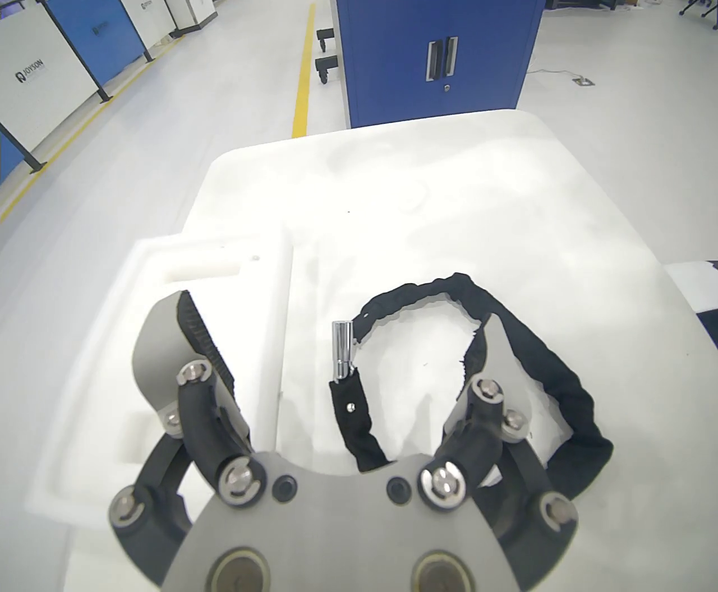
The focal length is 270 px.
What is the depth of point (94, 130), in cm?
245.4
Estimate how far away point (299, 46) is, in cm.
281.9
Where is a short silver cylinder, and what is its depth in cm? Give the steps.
Position in the image: (342, 348)
Edge pixels: (342, 321), (343, 379)
Size in the image = sqrt((343 - 342)^2 + (379 - 321)^2) = 58 px
True size: about 4.9 cm
Depth = focal length * true size / size in the image = 270 * 4.9 / 58 = 22.8 cm
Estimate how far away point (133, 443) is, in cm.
20.8
